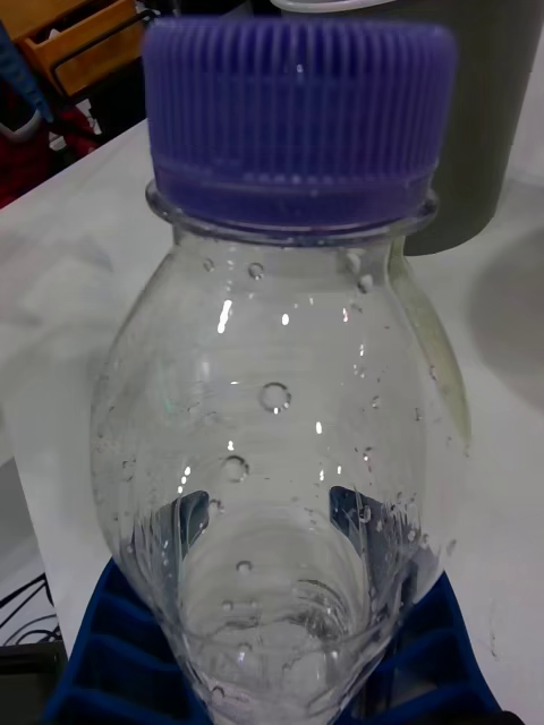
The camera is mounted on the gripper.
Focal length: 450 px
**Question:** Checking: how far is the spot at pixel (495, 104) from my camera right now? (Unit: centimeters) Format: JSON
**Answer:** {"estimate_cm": 32.5}

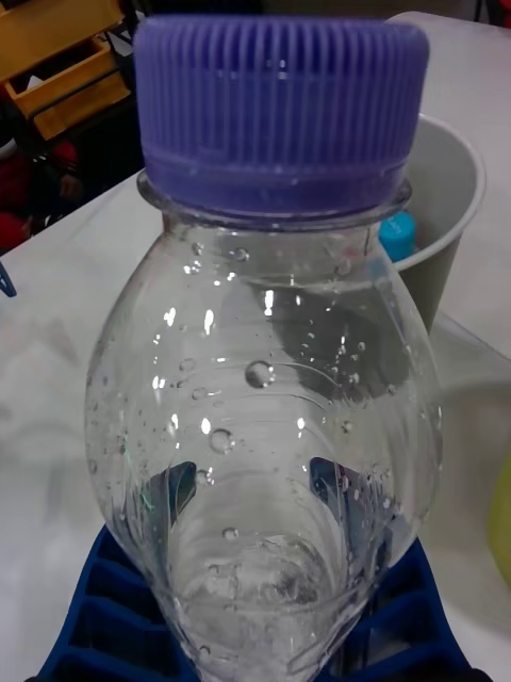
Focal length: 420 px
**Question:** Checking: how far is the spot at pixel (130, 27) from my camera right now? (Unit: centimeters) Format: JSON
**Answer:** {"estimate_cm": 123.0}

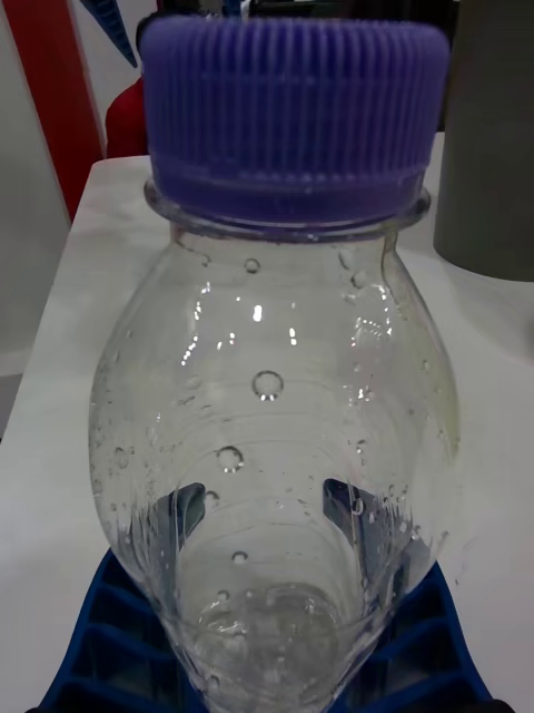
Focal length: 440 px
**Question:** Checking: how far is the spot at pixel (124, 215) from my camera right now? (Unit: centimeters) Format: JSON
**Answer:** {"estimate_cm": 61.4}

